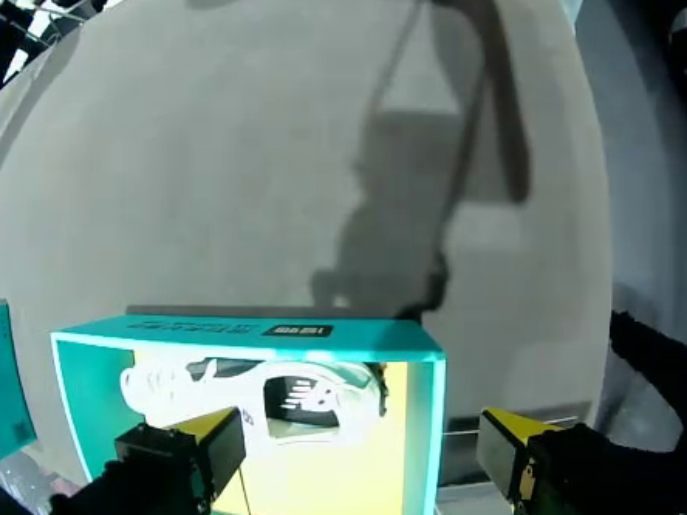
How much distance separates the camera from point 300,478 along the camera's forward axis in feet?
1.103

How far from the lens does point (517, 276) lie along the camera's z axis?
0.332m

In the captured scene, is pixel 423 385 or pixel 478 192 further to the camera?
pixel 478 192

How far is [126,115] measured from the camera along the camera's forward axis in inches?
14.85

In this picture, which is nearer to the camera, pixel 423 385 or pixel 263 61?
pixel 423 385

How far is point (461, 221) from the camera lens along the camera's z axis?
1.109 ft

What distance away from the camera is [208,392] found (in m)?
0.260

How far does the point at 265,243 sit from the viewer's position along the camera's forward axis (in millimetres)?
353

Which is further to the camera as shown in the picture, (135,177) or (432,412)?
(135,177)

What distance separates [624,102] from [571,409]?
1623 millimetres

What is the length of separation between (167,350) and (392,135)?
12.00 inches

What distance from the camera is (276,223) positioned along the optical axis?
0.353m

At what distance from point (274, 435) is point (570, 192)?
0.421 metres

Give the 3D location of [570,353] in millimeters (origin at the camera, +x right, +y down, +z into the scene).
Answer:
(281, 113, 323)

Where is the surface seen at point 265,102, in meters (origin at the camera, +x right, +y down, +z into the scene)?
(-0.097, -0.188, 0.358)

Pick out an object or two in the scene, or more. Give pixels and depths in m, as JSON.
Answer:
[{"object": "white shoe", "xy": [257, 390], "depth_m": 0.244}]

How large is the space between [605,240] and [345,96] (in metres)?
0.371

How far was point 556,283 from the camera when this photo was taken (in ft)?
1.076
